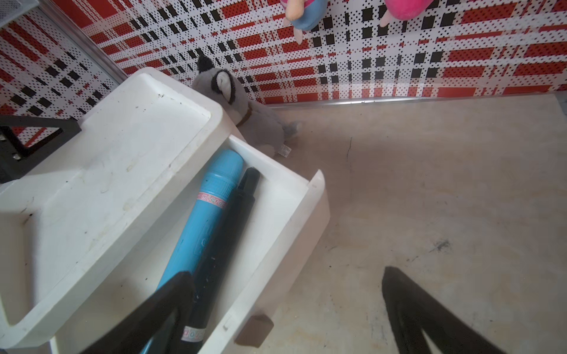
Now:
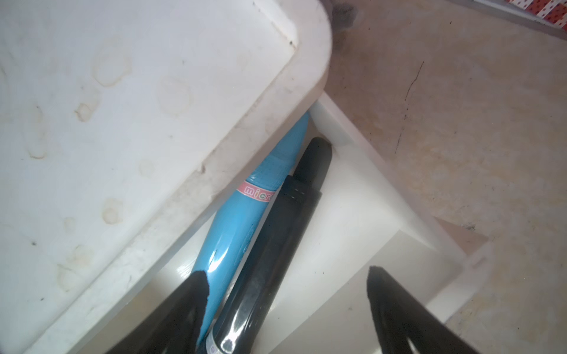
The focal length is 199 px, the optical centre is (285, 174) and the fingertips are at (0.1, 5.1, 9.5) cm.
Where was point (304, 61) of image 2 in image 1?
[213, 120]
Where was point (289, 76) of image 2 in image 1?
[207, 126]
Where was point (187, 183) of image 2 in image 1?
[162, 173]
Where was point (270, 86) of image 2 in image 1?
[199, 131]
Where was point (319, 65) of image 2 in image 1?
[218, 119]
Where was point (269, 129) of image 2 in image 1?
[198, 144]
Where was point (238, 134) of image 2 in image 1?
[186, 149]
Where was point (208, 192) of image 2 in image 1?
[170, 174]
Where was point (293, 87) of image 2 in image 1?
[208, 129]
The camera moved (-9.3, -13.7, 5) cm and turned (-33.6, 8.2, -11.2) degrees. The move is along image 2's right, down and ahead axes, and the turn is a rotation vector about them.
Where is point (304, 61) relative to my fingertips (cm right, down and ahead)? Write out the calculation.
In image 1: (213, 120)
Lens distortion: small
Without the rotation = (213, 120) rotated by (33.6, -8.2, 11.2) degrees = (165, -98)
Parallax in y = -98 − 61 = -159 px
Pixels from centre = -98 − 174 = -272 px
Depth = (focal length × move down − pixels from centre × move ahead) ÷ parallax = (199 × (-13.7) − (-272) × 5) ÷ (-159) = (-2726.3 − (-1360)) ÷ (-159) = -1366.3 ÷ (-159) = 8.6 cm
Right of the camera ≈ 0.8 cm
Down from the camera ≈ -4.6 cm
Offset = (right, down, depth) − fingertips = (0.8, -4.6, 8.6) − (0.1, 5.1, 9.5) = (0.7, -9.7, -0.9) cm
Between the fingers? no
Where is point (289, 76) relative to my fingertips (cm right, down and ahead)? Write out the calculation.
In image 1: (207, 126)
Lens distortion: small
Without the rotation = (207, 126) rotated by (33.6, -8.2, 11.2) degrees = (155, -87)
Parallax in y = -87 − 76 = -163 px
Pixels from centre = -87 − 174 = -261 px
Depth = (focal length × move down − pixels from centre × move ahead) ÷ parallax = (199 × (-13.7) − (-261) × 5) ÷ (-163) = (-2726.3 − (-1305)) ÷ (-163) = -1421.3 ÷ (-163) = 8.7 cm
Right of the camera ≈ 0.2 cm
Down from the camera ≈ -4.0 cm
Offset = (right, down, depth) − fingertips = (0.2, -4.0, 8.7) − (0.1, 5.1, 9.5) = (0.1, -9.1, -0.8) cm
Between the fingers? no
